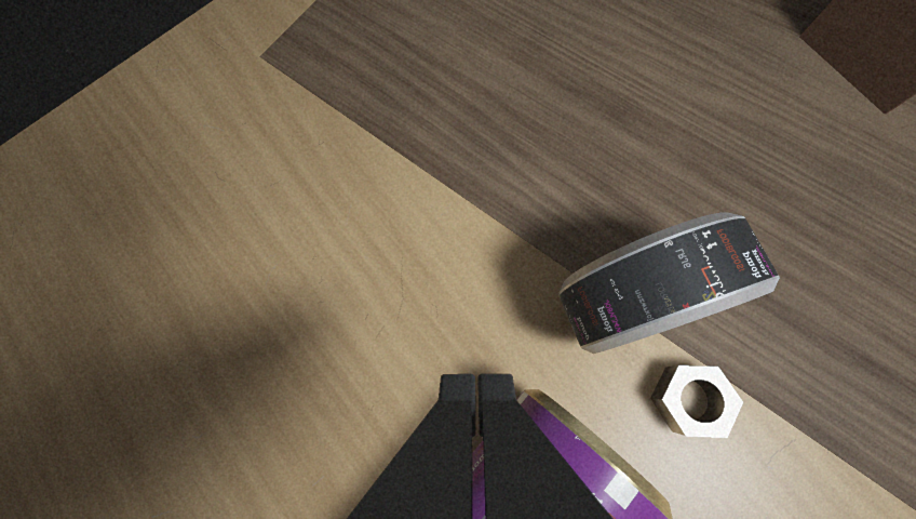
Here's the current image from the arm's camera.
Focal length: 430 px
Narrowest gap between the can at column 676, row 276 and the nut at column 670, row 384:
2 cm
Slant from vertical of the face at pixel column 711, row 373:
90 deg
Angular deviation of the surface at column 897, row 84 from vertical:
0 deg
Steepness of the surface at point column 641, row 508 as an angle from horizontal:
24 deg
